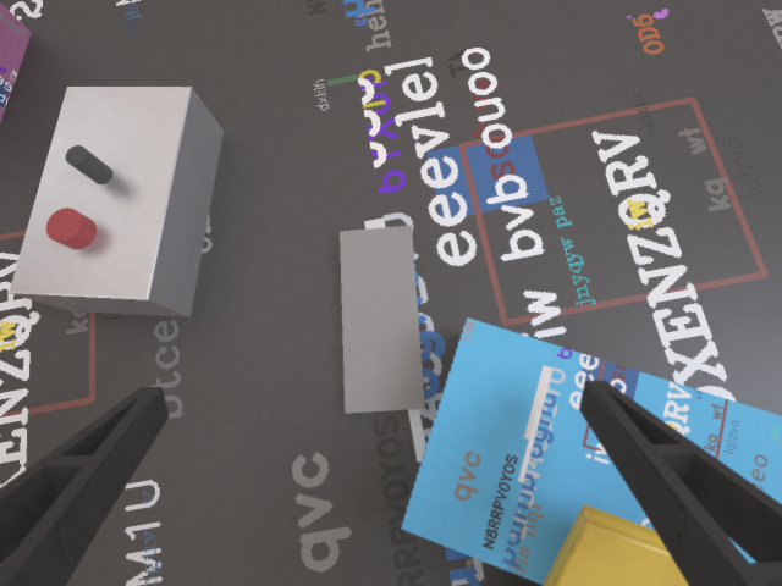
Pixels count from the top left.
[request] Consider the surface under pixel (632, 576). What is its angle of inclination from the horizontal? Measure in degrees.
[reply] around 34°
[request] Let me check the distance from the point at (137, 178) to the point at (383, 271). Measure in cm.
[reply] around 9 cm
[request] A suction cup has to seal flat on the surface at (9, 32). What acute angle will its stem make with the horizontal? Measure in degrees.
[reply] around 0°
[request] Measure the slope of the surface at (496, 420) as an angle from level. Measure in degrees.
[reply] around 0°
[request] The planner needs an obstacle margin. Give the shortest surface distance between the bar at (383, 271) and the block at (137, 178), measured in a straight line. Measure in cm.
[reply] around 5 cm
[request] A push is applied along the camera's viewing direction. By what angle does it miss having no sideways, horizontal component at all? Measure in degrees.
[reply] around 16°
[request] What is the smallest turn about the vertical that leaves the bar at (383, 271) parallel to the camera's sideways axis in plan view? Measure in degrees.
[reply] around 87°
